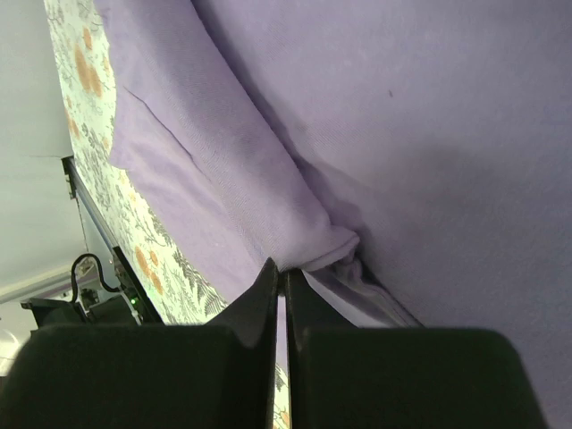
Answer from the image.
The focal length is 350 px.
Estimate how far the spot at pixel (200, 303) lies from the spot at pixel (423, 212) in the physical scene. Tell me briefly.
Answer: ~24.2 cm
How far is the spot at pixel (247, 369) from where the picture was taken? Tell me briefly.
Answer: Around 4.5 cm.
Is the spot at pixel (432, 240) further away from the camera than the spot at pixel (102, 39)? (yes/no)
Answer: no
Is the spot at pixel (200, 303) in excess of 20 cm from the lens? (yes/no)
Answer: yes
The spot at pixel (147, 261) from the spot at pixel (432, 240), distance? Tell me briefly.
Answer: I'd say 36.1 cm.
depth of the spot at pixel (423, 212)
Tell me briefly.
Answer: The depth is 11.4 cm.
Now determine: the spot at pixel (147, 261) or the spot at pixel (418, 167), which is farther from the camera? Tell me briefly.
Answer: the spot at pixel (147, 261)
